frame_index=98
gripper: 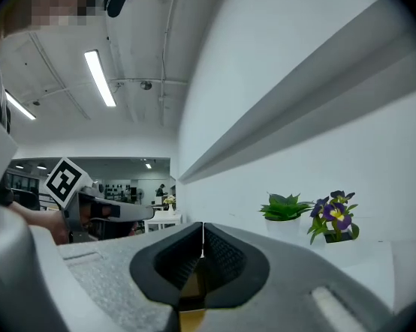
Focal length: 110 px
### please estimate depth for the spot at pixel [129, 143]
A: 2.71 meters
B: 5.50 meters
A

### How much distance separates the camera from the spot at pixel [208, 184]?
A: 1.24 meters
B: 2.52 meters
A

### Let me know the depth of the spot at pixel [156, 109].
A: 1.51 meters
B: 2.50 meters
B

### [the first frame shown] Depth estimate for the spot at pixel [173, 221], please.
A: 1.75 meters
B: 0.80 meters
A

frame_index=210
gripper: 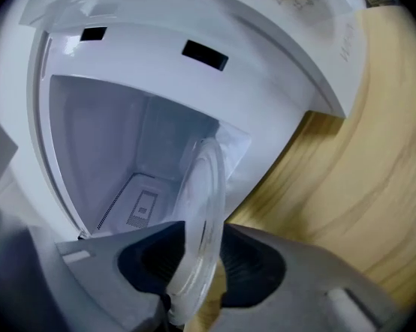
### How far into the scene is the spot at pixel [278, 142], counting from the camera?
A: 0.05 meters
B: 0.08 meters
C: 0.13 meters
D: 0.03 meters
B

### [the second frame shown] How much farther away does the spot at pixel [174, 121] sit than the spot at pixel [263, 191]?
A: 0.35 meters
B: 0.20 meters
B

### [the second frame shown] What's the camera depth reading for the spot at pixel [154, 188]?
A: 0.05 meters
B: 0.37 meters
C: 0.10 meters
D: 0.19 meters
B

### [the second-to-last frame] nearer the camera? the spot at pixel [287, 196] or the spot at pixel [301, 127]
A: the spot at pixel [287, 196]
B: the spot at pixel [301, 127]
B

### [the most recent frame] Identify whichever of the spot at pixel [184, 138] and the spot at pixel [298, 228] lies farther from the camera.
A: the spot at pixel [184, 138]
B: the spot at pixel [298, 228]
A

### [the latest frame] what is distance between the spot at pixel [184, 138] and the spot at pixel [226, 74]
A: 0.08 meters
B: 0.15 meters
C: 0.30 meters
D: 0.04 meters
C

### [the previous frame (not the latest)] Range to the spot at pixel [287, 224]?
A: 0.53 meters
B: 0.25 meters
B

